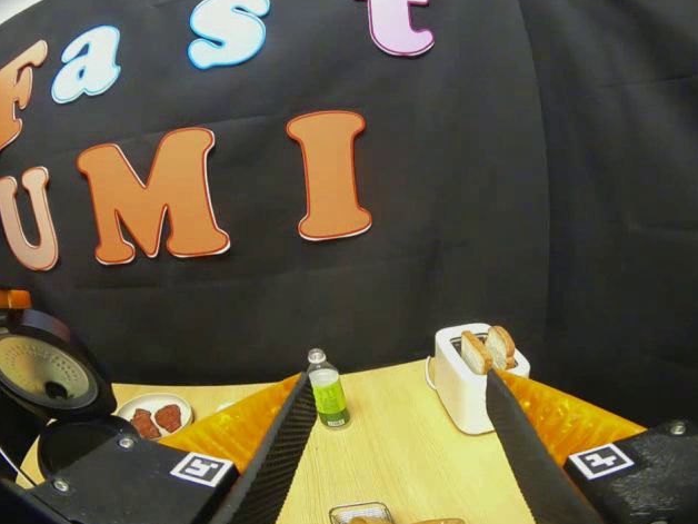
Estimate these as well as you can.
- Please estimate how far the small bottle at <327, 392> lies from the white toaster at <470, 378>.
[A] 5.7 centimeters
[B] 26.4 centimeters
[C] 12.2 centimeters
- [B] 26.4 centimeters
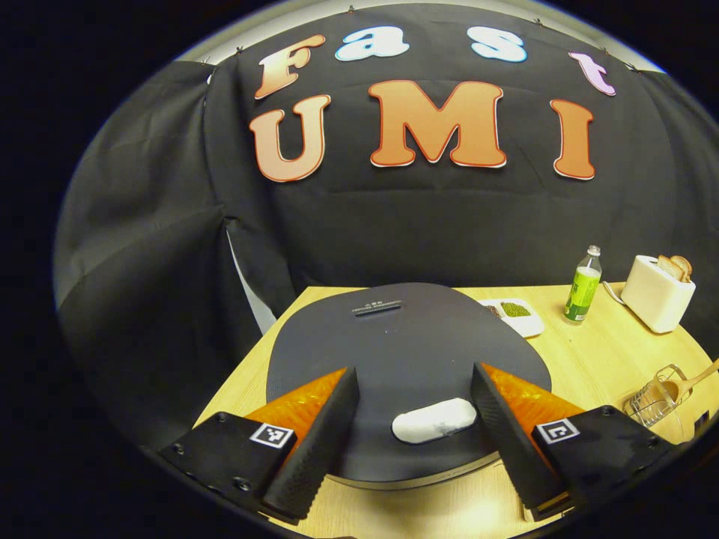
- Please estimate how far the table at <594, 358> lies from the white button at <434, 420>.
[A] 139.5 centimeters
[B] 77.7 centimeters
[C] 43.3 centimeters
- [C] 43.3 centimeters
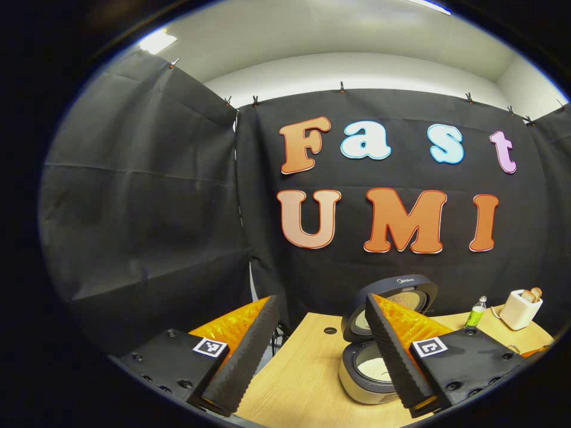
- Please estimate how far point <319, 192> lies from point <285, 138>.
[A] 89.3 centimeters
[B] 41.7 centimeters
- [B] 41.7 centimeters
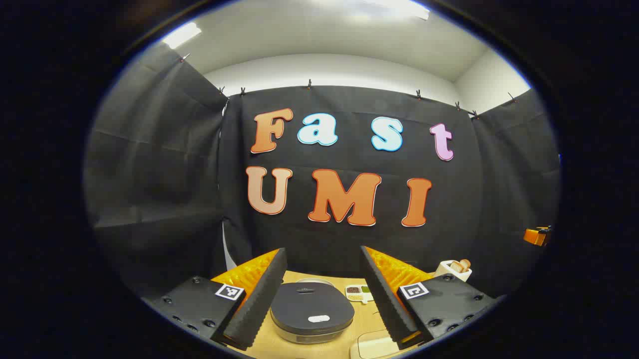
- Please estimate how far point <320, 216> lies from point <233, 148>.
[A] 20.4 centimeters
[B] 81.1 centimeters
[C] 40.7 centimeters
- [B] 81.1 centimeters
